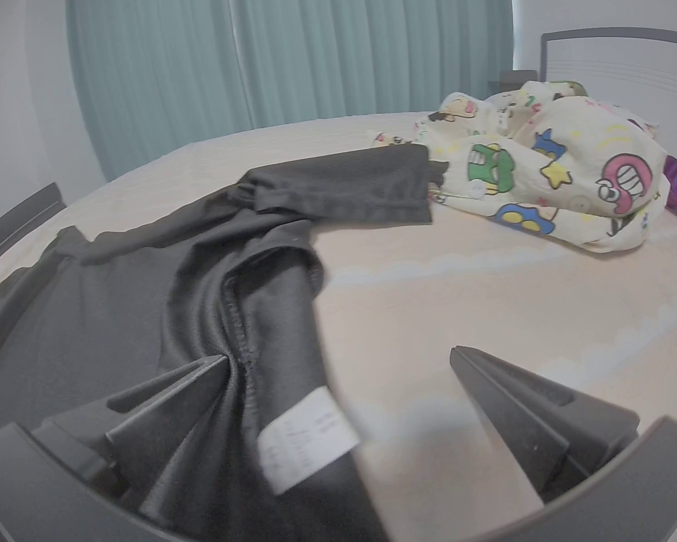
The spot at (x=446, y=61) is at a depth of 38.4 inches.
Between the spot at (x=489, y=179) and the spot at (x=387, y=444), the one closer to the camera is the spot at (x=387, y=444).
The picture puts the spot at (x=230, y=138) at a depth of 31.5 inches.
Measured in 3D, the distance from the spot at (x=230, y=138) to the spot at (x=446, y=61) is 51.0 inches.
